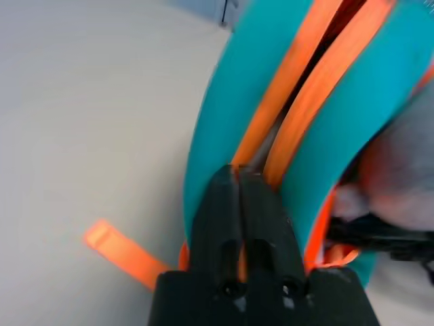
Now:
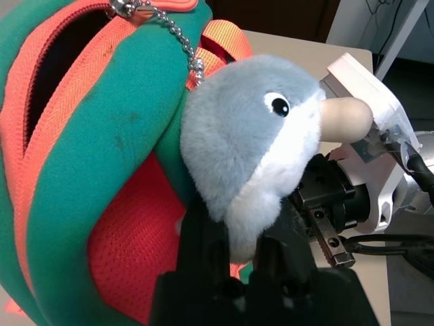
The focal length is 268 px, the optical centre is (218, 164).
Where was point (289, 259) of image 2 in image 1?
on the gripper
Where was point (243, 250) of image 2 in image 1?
moved
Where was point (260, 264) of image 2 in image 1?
on the gripper
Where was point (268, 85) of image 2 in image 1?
out of view
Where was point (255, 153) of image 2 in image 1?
out of view
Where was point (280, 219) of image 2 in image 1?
on the gripper
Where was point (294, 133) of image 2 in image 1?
out of view
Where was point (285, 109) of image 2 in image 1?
out of view
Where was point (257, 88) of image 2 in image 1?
out of view
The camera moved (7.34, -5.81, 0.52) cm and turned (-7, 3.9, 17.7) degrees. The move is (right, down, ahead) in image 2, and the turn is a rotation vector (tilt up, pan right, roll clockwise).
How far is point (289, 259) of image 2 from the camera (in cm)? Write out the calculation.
Match in image 1: it moves with the camera, so can't triangulate
Estimated depth ≈ 7.4 cm
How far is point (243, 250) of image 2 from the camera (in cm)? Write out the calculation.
Match in image 1: it moved, so can't triangulate
Estimated depth ≈ 8.2 cm
